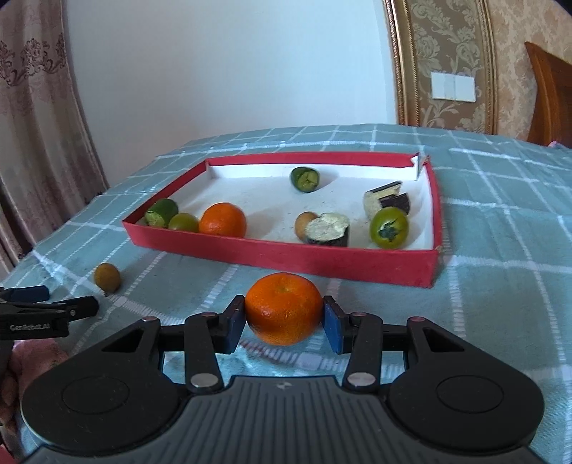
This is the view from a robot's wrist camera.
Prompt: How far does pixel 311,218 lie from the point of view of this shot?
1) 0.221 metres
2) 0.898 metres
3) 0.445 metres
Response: 1)

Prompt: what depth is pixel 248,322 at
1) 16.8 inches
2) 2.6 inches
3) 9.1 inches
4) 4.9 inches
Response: 4)

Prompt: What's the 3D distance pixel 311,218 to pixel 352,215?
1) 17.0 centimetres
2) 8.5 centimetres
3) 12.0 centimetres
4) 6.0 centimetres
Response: 4)

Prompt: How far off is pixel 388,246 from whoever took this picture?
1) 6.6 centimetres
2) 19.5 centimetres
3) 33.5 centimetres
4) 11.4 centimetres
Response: 2)

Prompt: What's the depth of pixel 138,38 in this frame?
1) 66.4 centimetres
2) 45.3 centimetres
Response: 1)

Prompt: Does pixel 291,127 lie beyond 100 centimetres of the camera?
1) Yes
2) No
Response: 2)

